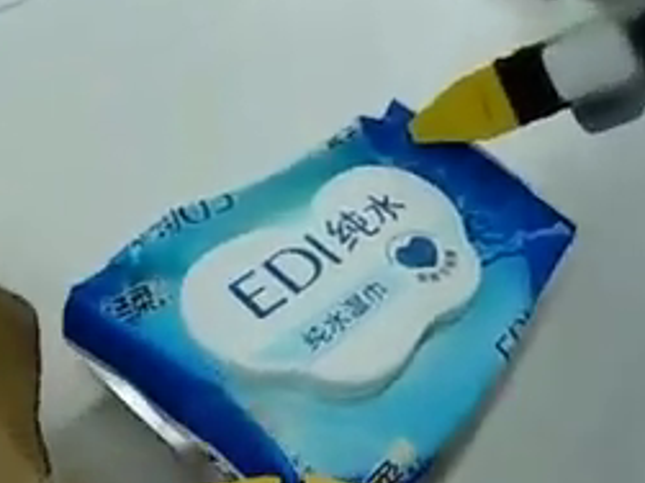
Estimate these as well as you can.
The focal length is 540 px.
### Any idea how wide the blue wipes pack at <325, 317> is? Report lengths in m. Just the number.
0.112

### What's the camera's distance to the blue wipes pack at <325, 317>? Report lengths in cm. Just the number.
16.3

